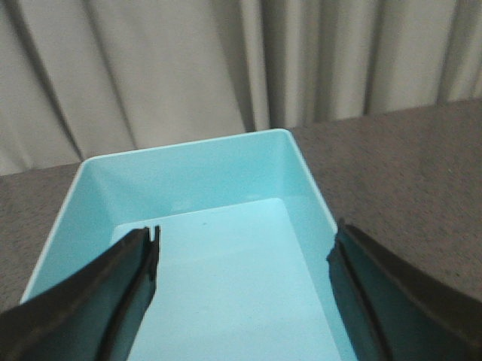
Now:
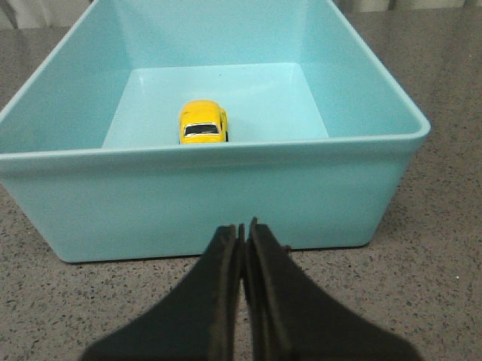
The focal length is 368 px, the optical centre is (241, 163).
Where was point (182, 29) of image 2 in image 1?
[162, 185]
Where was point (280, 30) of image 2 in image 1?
[259, 174]
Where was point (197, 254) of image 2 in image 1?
out of view
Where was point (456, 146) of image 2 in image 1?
hidden
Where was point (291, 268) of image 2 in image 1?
on the gripper
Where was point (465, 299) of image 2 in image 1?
out of view
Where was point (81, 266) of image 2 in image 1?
out of view
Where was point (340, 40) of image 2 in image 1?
[318, 218]
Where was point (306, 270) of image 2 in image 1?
out of view
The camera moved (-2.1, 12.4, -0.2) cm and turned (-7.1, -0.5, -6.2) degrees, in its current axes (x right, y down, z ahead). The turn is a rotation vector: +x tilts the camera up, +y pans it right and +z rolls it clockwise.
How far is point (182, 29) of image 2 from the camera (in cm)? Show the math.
Same point in image 1: (162, 185)
Lens distortion: small
Corrected for the turn = (162, 185) rotated by (7.1, 0.5, 6.2) degrees = (166, 131)
Parallax in y = 131 − 29 = 102 px
Pixels from centre = 131 − 163 = -32 px
Depth = (focal length × move down − pixels from centre × move ahead) / parallax = (368 × 12.4 − (-32) × (-0.2)) / 102 = (4563.2 − 6.4) / 102 = 4556.8 / 102 = 44.7 cm
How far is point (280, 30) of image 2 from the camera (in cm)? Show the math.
Same point in image 1: (259, 174)
Lens distortion: small
Corrected for the turn = (259, 174) rotated by (7.1, 0.5, 6.2) degrees = (263, 130)
Parallax in y = 130 − 30 = 100 px
Pixels from centre = 130 − 163 = -33 px
Depth = (focal length × move down − pixels from centre × move ahead) / parallax = (368 × 12.4 − (-33) × (-0.2)) / 100 = (4563.2 − 6.6) / 100 = 4556.6 / 100 = 45.6 cm
